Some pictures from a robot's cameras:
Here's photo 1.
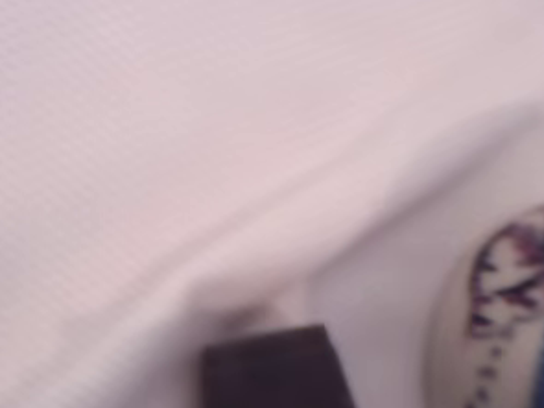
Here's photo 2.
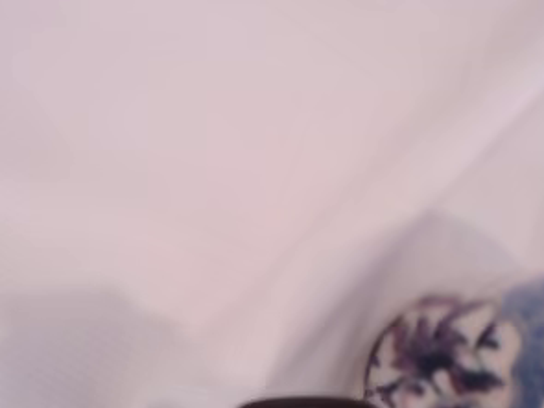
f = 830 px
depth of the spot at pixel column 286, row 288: 199 millimeters
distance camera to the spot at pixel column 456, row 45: 216 millimeters
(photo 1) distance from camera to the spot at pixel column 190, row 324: 156 millimeters
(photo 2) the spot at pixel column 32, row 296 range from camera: 181 millimeters
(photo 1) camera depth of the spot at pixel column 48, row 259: 147 millimeters
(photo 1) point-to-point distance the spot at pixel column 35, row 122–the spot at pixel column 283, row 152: 47 millimeters
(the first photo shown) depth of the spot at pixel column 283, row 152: 165 millimeters
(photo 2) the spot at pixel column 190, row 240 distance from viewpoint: 193 millimeters
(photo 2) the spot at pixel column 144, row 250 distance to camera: 189 millimeters
